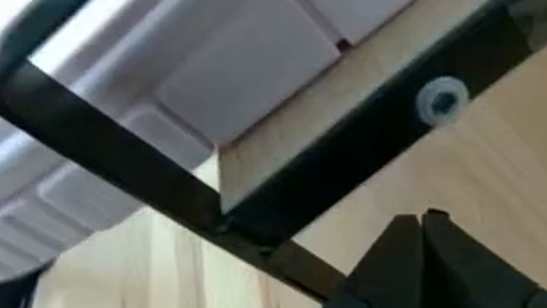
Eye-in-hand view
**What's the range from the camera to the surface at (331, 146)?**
9.1cm

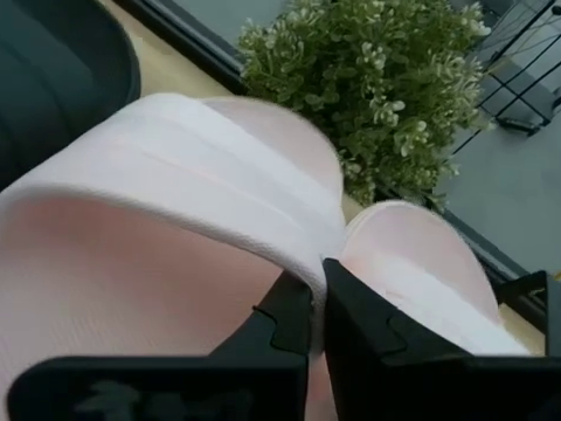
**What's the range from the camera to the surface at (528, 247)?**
191.4cm

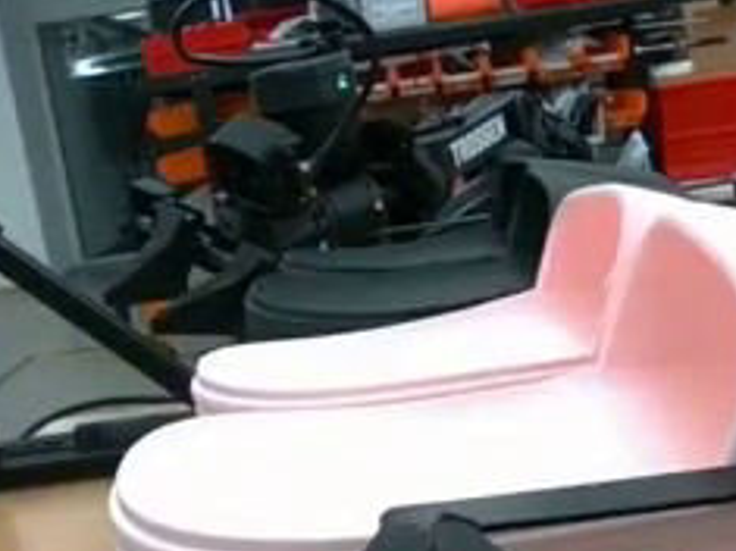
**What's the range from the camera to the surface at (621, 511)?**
17.4cm

